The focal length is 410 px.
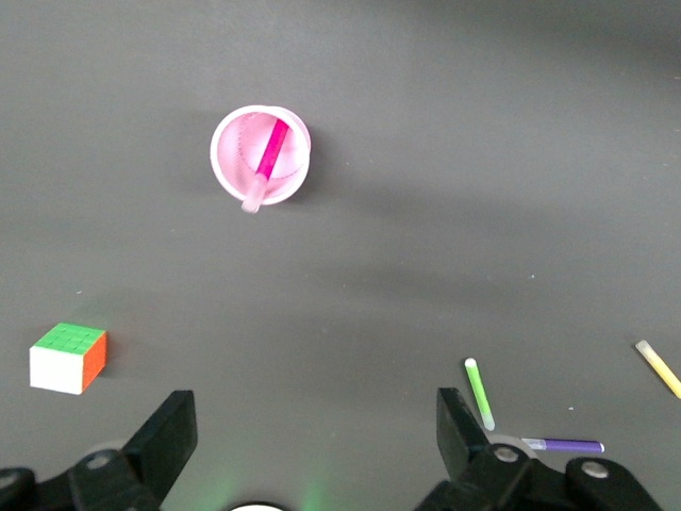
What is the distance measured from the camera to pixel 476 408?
1.997 ft

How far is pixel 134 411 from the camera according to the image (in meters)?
0.599

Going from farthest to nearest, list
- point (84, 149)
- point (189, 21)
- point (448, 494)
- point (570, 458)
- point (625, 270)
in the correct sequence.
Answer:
1. point (570, 458)
2. point (625, 270)
3. point (84, 149)
4. point (189, 21)
5. point (448, 494)

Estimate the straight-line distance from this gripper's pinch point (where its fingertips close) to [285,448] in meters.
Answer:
0.527

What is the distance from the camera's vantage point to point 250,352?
56.3 cm

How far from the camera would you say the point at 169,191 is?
47.5 centimetres

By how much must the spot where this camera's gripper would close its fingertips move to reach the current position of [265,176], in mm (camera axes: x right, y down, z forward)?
(-68, -146, 248)

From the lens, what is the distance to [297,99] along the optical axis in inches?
17.29

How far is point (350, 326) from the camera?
0.551m

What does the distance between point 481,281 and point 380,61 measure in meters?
0.291

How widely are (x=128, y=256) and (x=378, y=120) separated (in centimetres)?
34.1

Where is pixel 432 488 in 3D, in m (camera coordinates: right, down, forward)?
(0.146, 0.375, 0.674)

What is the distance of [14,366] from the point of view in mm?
564

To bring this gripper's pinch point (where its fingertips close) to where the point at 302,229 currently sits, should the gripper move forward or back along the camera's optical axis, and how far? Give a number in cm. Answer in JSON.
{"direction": "forward", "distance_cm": 33.3}

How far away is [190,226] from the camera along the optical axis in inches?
19.38

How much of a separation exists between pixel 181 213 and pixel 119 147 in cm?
9.6

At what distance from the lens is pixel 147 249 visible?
1.648ft

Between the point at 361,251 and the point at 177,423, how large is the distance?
388 millimetres

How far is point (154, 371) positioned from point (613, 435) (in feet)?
2.287

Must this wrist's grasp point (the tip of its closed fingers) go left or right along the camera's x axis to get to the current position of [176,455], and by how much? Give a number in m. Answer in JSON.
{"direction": "left", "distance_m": 0.044}

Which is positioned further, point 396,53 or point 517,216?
point 517,216

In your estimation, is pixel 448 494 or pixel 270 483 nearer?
pixel 448 494

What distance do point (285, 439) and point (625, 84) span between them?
2.077 ft

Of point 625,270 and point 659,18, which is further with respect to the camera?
point 625,270

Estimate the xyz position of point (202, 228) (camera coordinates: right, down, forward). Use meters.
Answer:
(-0.169, -0.038, 0.494)

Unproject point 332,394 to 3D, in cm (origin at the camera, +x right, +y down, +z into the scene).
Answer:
(-1.6, 19.4, 59.4)

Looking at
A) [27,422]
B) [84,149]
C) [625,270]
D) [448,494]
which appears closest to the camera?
[448,494]
